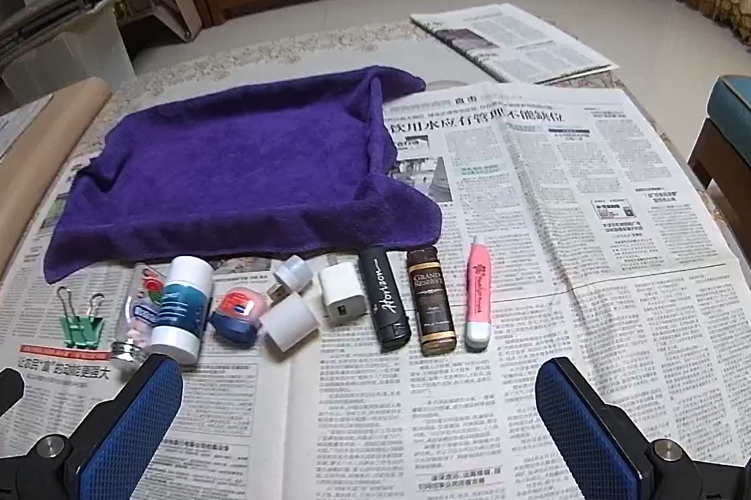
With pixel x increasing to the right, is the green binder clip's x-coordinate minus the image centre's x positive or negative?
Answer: Negative.
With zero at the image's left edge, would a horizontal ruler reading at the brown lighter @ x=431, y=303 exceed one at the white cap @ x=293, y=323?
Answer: Yes.
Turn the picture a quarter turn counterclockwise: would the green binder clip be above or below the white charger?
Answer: Below.
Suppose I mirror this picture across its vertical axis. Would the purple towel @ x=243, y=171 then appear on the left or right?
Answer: Right.
